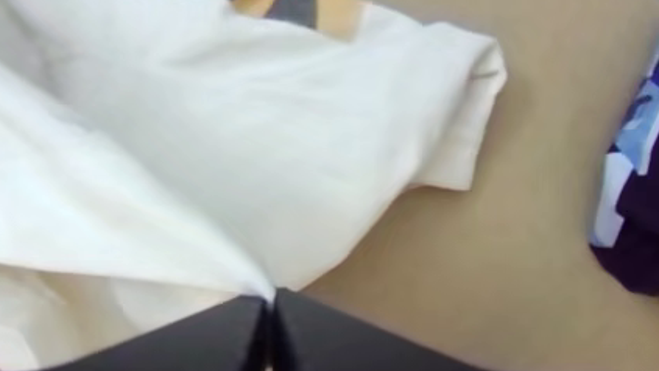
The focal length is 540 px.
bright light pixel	not visible
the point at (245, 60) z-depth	24.4 centimetres
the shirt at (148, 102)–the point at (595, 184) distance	26.7 centimetres
